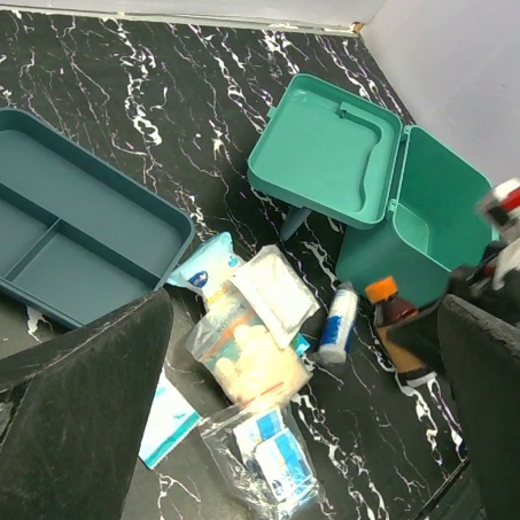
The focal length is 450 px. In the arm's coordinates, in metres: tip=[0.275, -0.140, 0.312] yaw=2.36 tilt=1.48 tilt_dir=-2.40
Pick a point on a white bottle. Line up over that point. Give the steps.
White bottle: pixel (342, 313)
Going straight down, the gripper lands at: (109, 446)
Offset right in the picture ≈ 0.208 m
Offset up in the picture ≈ 0.158 m
Picture right, in the arm's axes = (cos(yaw), sin(yaw)) = (cos(2.36), sin(2.36)) = (-0.710, 0.704)
Picture up, in the arm's axes = (-sin(yaw), cos(yaw)) = (-0.704, -0.710)
Move = offset right × picture right + offset up × picture up = 0.208 × (-0.710, 0.704) + 0.158 × (-0.704, -0.710) = (-0.259, 0.034) m
New position = tip + move = (0.275, -0.140) + (-0.259, 0.034) = (0.016, -0.106) m
Length of the move = √((-0.259)² + 0.034²) = 0.261 m
Lined up before the move (within 0.02 m)? 0.261 ≥ 0.02, so no
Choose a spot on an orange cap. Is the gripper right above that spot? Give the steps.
Orange cap: pixel (380, 289)
Going straight down, the gripper lands at: (109, 446)
Offset right in the picture ≈ 0.204 m
Offset up in the picture ≈ 0.153 m
Picture right, in the arm's axes = (cos(yaw), sin(yaw)) = (cos(2.36), sin(2.36)) = (-0.710, 0.704)
Picture up, in the arm's axes = (-sin(yaw), cos(yaw)) = (-0.704, -0.710)
Move = offset right × picture right + offset up × picture up = 0.204 × (-0.710, 0.704) + 0.153 × (-0.704, -0.710) = (-0.253, 0.035) m
New position = tip + move = (0.275, -0.140) + (-0.253, 0.035) = (0.022, -0.105) m
Length of the move = √((-0.253)² + 0.035²) = 0.255 m
Lined up (within 0.02 m)? 0.255 ≥ 0.02, so no
